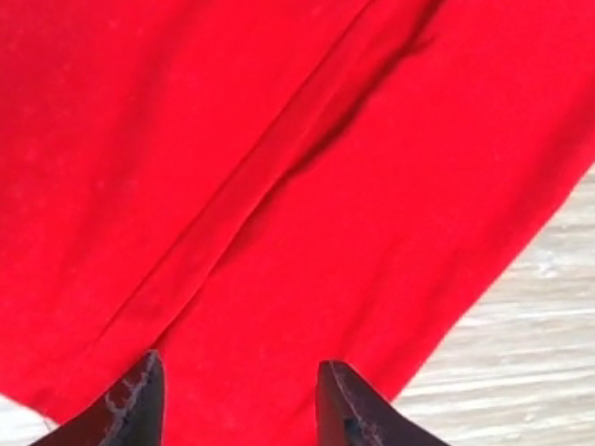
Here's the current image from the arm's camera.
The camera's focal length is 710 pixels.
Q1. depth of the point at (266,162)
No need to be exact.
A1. 0.27 meters

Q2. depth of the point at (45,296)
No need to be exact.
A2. 0.25 meters

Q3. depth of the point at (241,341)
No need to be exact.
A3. 0.28 meters

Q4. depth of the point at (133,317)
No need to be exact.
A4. 0.26 meters

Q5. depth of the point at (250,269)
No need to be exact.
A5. 0.28 meters

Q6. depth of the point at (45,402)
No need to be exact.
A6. 0.25 meters

